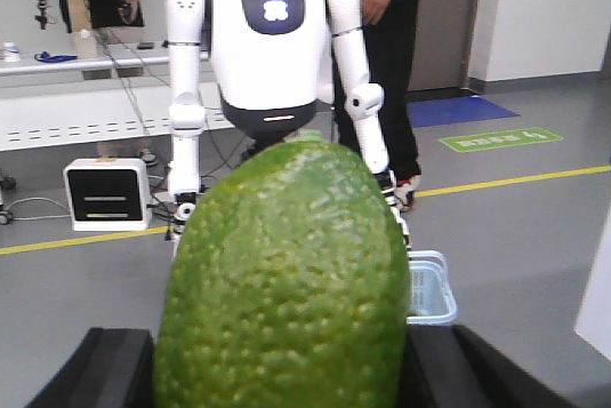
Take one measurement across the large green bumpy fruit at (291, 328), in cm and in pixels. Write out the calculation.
Actual size ≈ 4.7 cm
Edges: (164, 316), (403, 340)
Size in the image = sqrt((403 - 164)^2 + (340 - 316)^2) = 240 px
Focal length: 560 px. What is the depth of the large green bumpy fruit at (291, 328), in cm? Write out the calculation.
Distance from the camera = focal length * actual size / size in the image = 560 * 4.7 / 240 = 11.0 cm
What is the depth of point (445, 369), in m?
0.10
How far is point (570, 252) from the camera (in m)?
2.48
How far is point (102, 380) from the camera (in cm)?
10.0
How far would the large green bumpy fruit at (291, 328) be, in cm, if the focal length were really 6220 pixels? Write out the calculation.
Distance from the camera = focal length * actual size / size in the image = 6220 * 4.7 / 240 = 121.8 cm
